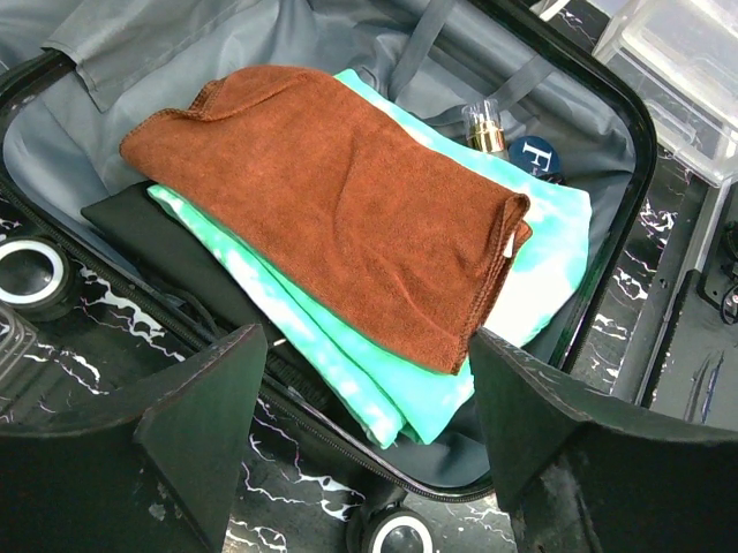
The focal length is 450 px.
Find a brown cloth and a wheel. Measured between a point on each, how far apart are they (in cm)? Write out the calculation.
Brown cloth: at (388, 230), depth ≈ 34.3 cm
Wheel: at (396, 529), depth ≈ 31.5 cm
Offset across the image ≈ 21.4 cm
Depth offset = 34.3 - 31.5 = 2.8 cm
Straight-line distance = sqrt(offset across the image^2 + depth offset^2) = sqrt(21.4^2 + 2.8^2) = 21.6 cm
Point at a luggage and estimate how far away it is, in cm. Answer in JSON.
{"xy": [434, 57], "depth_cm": 46.8}
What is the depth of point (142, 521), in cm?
7.3
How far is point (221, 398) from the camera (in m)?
0.109
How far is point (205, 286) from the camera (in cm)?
29.3
